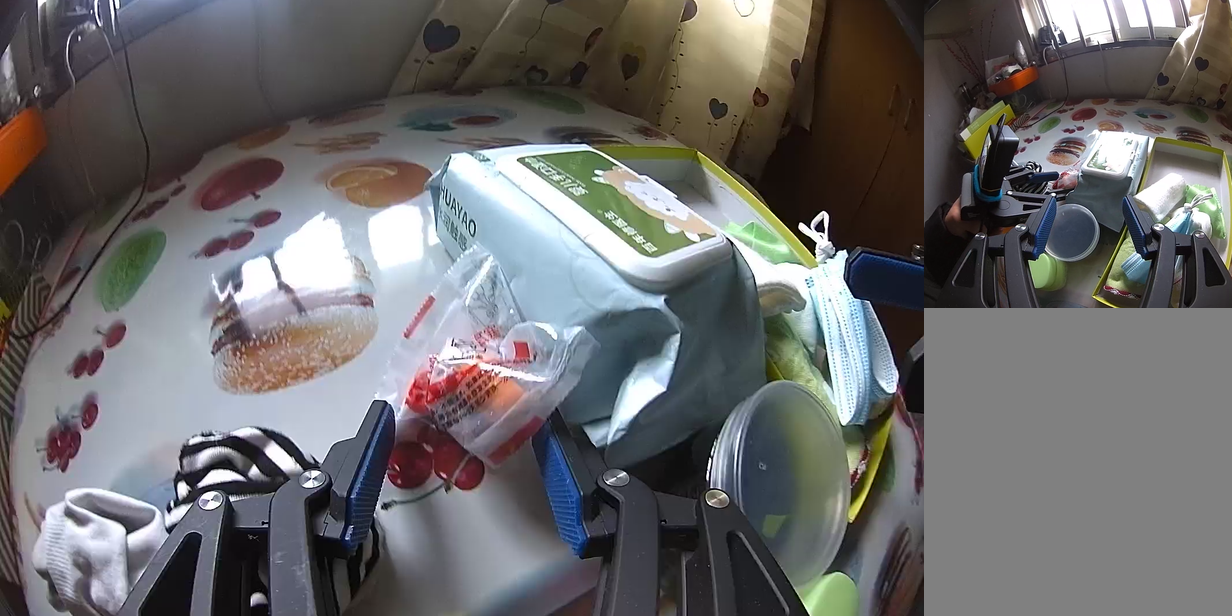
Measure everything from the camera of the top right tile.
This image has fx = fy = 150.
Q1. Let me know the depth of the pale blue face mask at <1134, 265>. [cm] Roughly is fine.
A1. 10 cm

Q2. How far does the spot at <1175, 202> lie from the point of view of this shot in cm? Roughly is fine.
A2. 15 cm

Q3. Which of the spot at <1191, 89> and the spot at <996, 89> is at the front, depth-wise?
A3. The spot at <1191, 89>

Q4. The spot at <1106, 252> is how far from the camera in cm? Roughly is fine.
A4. 16 cm

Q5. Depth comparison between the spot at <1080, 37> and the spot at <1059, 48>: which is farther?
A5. The spot at <1059, 48>

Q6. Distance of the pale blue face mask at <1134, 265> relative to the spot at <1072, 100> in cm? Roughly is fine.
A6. 63 cm

